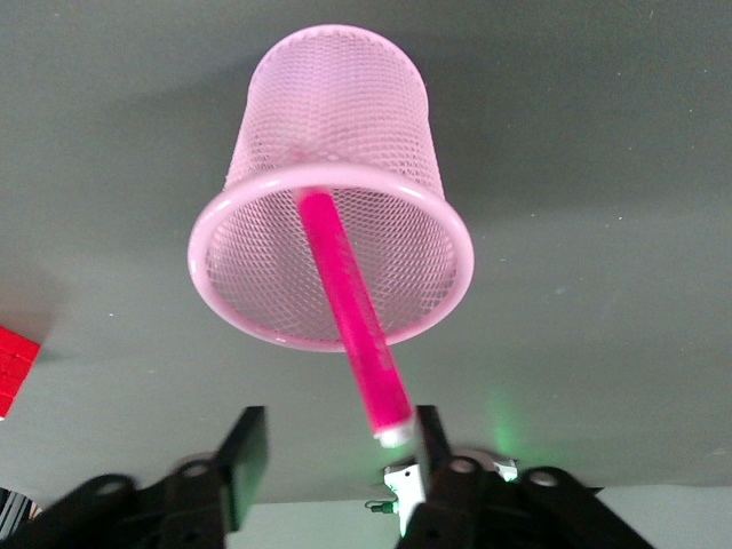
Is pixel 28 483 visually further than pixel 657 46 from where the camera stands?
Yes

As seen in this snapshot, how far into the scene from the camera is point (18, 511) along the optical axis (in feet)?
2.42

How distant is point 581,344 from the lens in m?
0.37

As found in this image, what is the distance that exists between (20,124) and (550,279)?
0.31 m

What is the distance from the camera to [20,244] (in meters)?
0.26

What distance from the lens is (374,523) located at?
81.2 cm

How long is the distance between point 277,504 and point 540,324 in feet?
2.30

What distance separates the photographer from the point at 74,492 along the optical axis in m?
0.11

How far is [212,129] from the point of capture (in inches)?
8.12

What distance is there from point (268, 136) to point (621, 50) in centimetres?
15.3

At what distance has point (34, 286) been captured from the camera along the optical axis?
29.3 cm

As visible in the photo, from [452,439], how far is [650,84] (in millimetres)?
454

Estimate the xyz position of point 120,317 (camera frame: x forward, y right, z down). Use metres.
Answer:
(0.324, -0.183, 0.028)

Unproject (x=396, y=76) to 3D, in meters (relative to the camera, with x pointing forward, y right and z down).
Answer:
(0.171, 0.010, -0.079)

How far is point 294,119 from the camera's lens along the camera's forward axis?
0.14 metres

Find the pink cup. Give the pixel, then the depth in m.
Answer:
(332, 137), 0.128 m

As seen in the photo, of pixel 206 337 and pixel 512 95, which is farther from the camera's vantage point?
pixel 206 337

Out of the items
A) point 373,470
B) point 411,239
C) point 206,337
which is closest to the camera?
point 411,239
